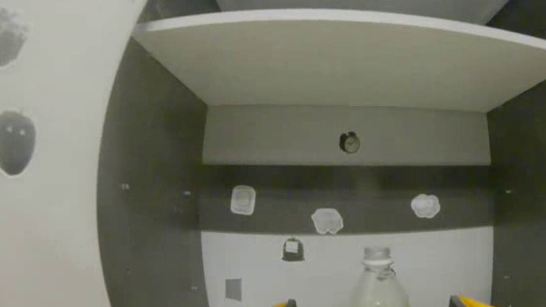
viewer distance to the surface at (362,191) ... 442 millimetres.
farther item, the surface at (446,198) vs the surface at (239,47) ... The surface at (446,198).
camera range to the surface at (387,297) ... 236 millimetres.
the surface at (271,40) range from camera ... 295 millimetres.
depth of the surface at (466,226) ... 404 millimetres.
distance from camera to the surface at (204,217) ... 469 millimetres.
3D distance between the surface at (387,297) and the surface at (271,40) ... 302 millimetres.
